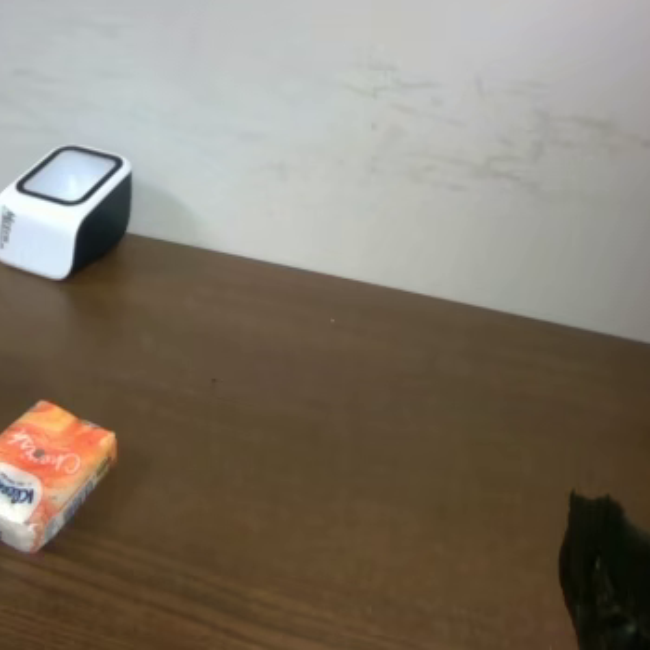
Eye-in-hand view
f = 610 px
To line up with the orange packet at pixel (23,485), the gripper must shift left.
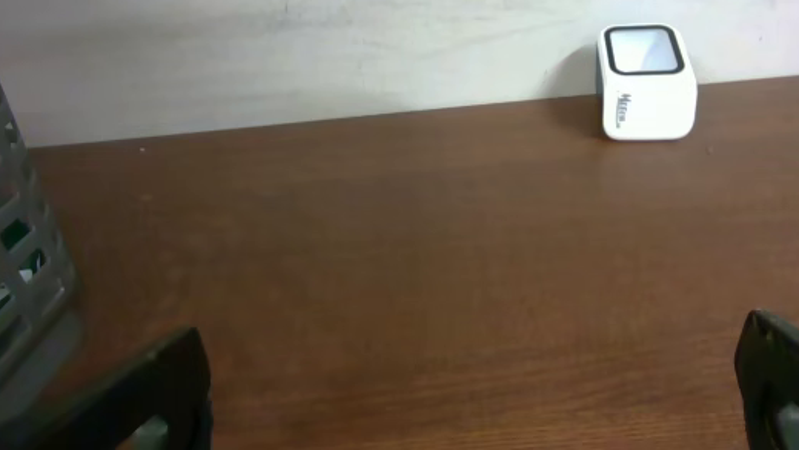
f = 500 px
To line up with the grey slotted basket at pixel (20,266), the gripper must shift left.
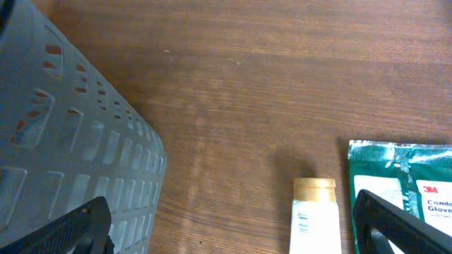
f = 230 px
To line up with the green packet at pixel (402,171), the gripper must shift right.
